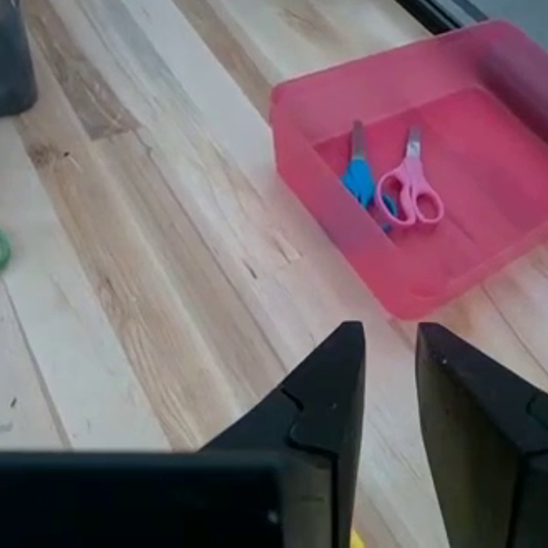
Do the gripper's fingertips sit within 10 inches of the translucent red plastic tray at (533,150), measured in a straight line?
No

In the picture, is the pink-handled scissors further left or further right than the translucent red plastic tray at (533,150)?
Left

